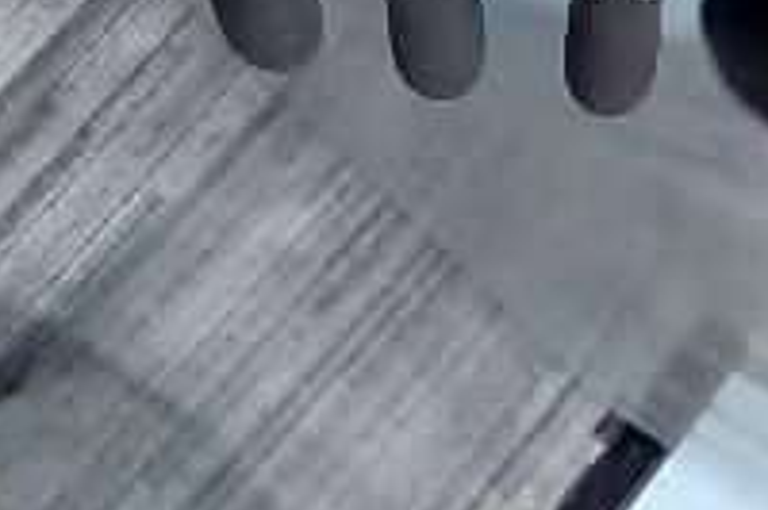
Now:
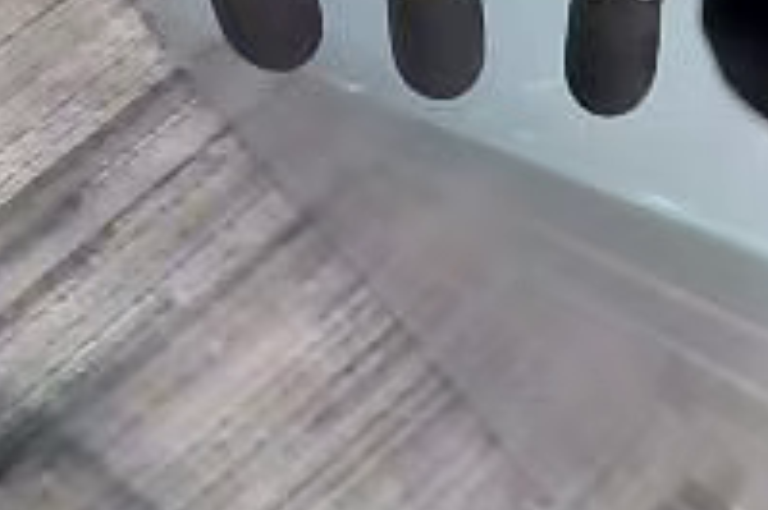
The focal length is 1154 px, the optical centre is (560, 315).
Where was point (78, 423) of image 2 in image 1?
[87, 328]
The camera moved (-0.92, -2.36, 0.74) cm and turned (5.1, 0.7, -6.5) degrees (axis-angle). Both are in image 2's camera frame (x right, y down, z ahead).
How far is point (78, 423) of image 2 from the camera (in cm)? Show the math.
Match in image 1: (87, 328)
Lens distortion: small
With the camera's turn undone = (87, 328) rotated by (-5.1, -0.7, 6.5) degrees = (65, 376)
Disparity in y = 376 - 423 = -47 px
Pixels from centre = 376 - 315 = 61 px
Depth = (focal length × move down - pixels from centre × move ahead) / disparity = (1154 × (-2.36) - 61 × 0.74) / (-47) = (-2723.44 - 45.14) / (-47) = -2768.58 / (-47) = 58.9 cm
